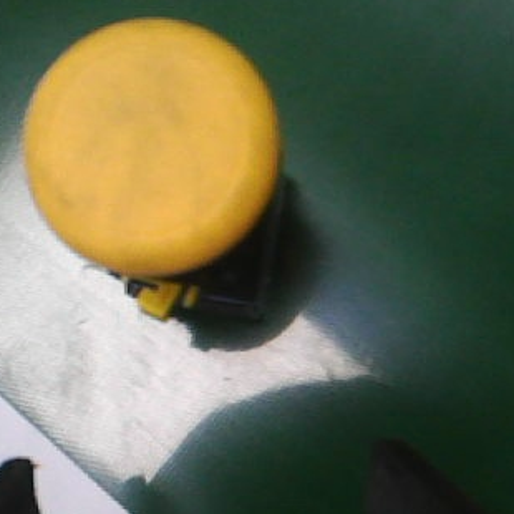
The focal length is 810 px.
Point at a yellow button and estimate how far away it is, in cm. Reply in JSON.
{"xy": [151, 126], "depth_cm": 11.6}
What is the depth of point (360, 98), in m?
0.190
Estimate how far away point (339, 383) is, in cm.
18.1
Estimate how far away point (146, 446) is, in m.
0.185
